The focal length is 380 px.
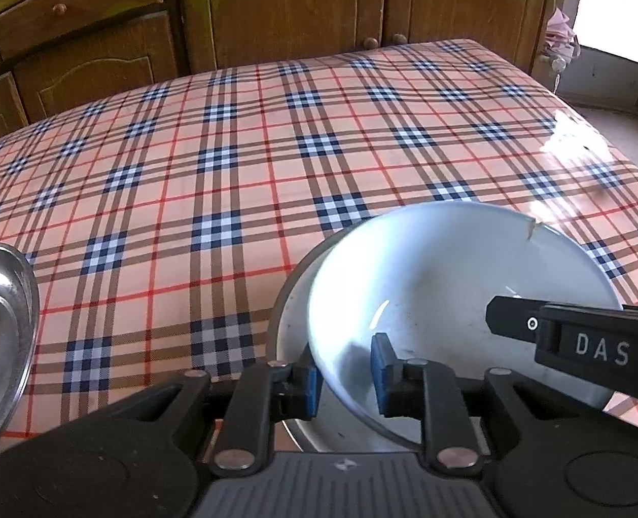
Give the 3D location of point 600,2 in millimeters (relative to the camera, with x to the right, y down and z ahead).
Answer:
(1320, -1253, 1117)

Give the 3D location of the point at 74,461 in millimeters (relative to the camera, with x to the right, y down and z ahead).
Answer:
(-47, 38, 53)

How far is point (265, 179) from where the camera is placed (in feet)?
1.091

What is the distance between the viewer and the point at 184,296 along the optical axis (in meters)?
0.252

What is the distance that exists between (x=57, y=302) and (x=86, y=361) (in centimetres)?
6.9

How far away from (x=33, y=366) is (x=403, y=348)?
0.851 feet

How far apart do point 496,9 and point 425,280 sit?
748 millimetres

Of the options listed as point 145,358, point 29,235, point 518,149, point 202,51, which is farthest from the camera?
point 202,51

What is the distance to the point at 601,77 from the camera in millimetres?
1403

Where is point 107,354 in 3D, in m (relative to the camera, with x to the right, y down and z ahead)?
(-0.145, 0.064, 0.224)

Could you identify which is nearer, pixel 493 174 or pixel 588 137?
pixel 493 174

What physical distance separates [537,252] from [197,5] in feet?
2.231

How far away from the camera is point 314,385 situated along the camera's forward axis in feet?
0.350

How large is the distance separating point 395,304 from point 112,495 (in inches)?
6.05

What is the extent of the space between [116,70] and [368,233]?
708 millimetres

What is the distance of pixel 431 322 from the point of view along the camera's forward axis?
0.181 m

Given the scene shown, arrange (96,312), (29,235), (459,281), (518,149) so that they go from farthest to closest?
(518,149), (29,235), (96,312), (459,281)

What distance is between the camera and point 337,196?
31.6cm

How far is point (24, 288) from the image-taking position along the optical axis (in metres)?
0.232

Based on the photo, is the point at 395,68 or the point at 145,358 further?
the point at 395,68

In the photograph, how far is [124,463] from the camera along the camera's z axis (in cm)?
5.6

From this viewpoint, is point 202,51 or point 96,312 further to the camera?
point 202,51

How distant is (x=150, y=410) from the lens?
8.1 centimetres
